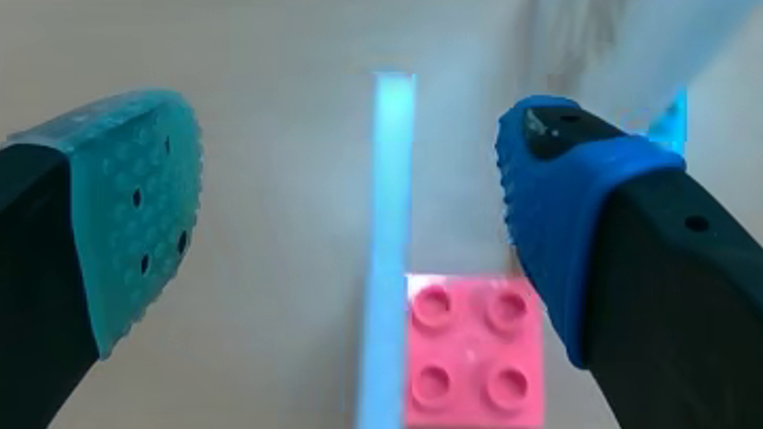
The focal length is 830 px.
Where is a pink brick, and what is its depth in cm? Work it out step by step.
Position in the image: (476, 334)
Edge pixels: (474, 427), (477, 277)
Span in the image = √((477 − 474)² + (427 − 277)²) = 150 px
Real span ≈ 3.2 cm
Depth = focal length × real span / span in the image = 830 × 3.2 / 150 = 17.7 cm
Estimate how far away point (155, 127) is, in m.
0.095
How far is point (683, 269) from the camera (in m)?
0.069
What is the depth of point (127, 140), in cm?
8.9
